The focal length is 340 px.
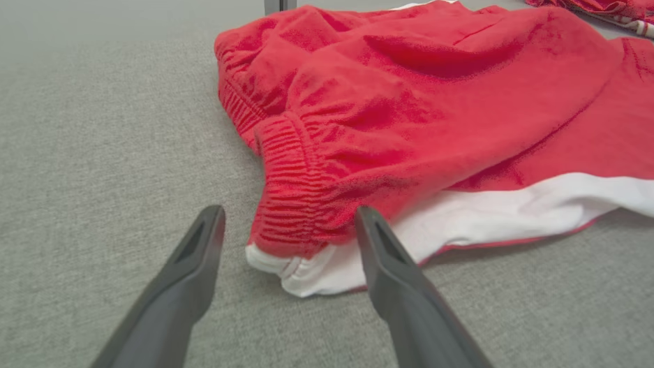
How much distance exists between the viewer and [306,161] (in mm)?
114

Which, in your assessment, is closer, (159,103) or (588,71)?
(159,103)

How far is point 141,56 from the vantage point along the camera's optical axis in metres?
0.264

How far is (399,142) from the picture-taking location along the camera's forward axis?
0.449ft

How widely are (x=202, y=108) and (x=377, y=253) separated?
16.3cm

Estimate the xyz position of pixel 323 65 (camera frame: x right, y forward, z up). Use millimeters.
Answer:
(-2, 143, 49)

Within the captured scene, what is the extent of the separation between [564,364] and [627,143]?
0.140 meters

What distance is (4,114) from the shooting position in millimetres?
200

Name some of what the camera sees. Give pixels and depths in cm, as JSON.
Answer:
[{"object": "waistband", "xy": [290, 189], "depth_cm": 10.8}]

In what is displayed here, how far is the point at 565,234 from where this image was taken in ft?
0.538

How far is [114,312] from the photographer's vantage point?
119 millimetres

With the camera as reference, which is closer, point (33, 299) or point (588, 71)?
point (33, 299)

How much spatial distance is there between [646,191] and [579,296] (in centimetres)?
6.8

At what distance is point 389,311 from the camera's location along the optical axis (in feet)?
0.267

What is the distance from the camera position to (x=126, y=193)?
157 mm

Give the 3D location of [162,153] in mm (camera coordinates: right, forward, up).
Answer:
(-88, 177, 16)

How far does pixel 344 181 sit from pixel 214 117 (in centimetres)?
12.1

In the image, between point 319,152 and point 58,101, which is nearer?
point 319,152
